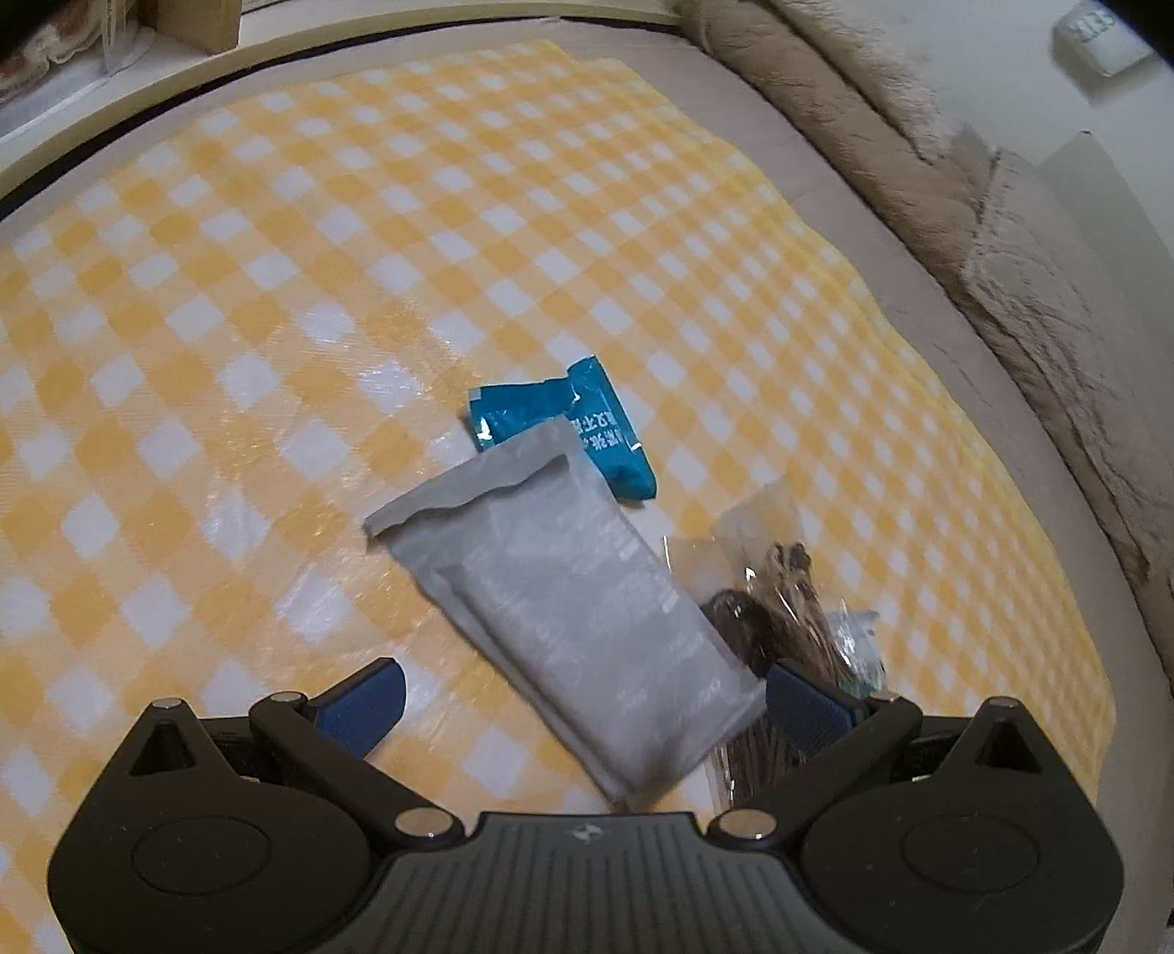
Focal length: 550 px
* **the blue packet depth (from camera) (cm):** 18.8
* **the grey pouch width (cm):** 5.7
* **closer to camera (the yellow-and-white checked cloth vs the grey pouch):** grey pouch
